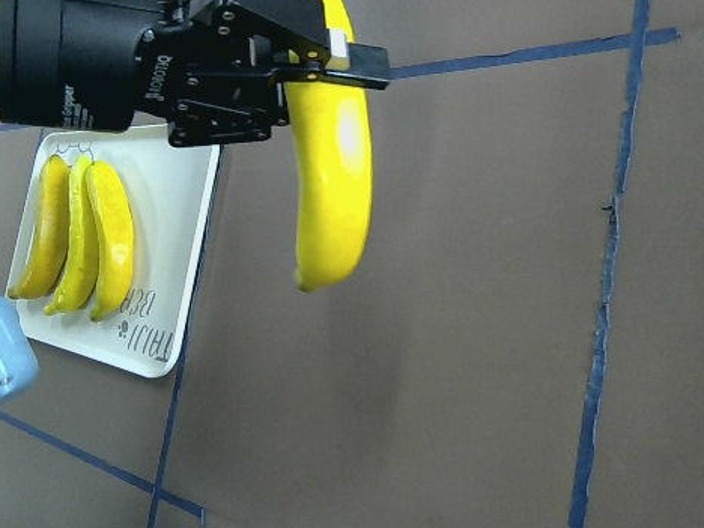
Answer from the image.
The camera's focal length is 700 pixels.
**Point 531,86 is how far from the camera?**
49.2 centimeters

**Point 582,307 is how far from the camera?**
44.4 centimeters

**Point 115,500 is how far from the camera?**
71.0 centimeters

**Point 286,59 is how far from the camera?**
29.4 centimeters

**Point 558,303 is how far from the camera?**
45.4 centimeters

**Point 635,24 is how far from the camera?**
45.3 centimeters

